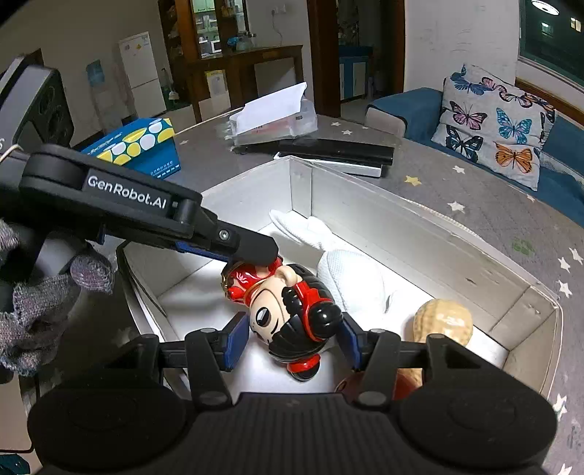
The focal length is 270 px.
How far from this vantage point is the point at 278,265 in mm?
176

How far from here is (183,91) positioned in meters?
3.404

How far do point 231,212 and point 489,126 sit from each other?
55.34 inches

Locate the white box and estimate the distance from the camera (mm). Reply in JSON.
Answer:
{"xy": [456, 234], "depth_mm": 171}

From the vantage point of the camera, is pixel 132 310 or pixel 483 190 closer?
pixel 132 310

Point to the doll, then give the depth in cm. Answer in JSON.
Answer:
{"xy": [288, 311], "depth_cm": 13.1}

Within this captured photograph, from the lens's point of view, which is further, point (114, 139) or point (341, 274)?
point (114, 139)

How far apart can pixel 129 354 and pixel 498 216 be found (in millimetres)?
398

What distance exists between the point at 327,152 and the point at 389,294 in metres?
0.223

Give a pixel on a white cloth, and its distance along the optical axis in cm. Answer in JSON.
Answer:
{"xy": [350, 274], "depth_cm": 17.9}

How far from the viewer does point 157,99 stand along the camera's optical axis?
329.8 cm

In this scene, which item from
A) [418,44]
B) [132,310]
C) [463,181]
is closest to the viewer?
[132,310]

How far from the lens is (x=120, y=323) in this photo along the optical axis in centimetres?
22.0

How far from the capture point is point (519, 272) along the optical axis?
0.460 feet

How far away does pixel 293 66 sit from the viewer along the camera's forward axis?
2107 mm

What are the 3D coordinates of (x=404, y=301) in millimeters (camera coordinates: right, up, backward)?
(94, -41, -211)

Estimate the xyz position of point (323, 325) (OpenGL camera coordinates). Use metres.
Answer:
(0.014, -0.032, -0.118)

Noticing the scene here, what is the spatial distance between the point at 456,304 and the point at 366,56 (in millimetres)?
3577

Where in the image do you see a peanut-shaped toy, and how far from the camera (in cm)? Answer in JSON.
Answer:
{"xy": [444, 322], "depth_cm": 15.3}

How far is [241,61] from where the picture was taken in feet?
5.710

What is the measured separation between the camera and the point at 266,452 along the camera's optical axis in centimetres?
3.9
